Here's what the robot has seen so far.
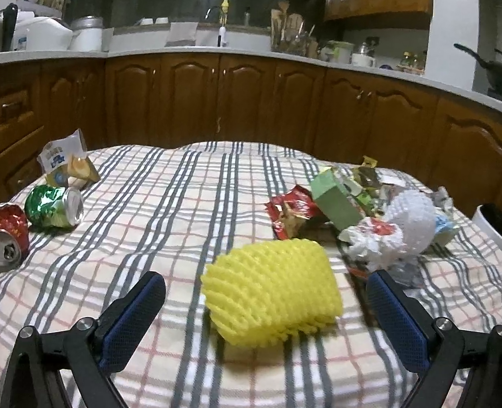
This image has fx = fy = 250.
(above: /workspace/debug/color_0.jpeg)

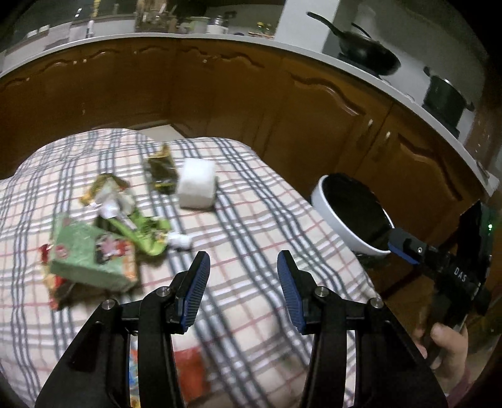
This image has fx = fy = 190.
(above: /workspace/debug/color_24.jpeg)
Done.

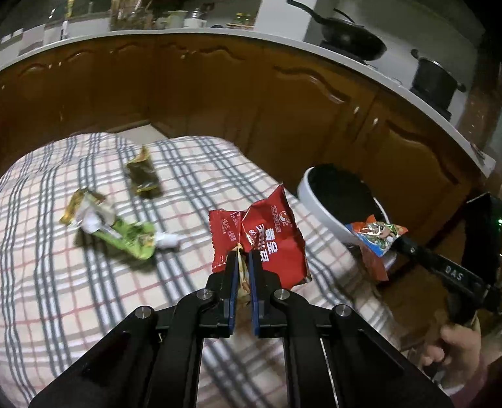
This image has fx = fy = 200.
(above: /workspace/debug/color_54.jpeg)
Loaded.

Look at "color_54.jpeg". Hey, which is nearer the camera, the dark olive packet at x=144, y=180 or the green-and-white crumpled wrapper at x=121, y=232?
The green-and-white crumpled wrapper.

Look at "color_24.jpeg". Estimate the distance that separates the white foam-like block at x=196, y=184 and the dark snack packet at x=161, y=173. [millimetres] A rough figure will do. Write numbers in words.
Fifty-seven millimetres.

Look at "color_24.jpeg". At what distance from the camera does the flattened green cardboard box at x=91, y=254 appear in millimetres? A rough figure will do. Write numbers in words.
One hundred twenty-five millimetres.

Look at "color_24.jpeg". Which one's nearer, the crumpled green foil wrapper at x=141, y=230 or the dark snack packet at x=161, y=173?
The crumpled green foil wrapper.

